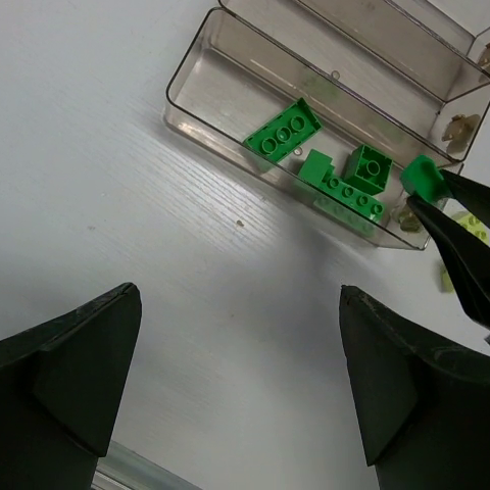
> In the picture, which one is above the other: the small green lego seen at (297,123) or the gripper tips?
the small green lego seen at (297,123)
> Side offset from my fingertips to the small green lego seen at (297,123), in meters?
right 0.042m
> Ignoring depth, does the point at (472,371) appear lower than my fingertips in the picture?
yes
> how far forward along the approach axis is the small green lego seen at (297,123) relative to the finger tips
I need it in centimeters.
22.1cm
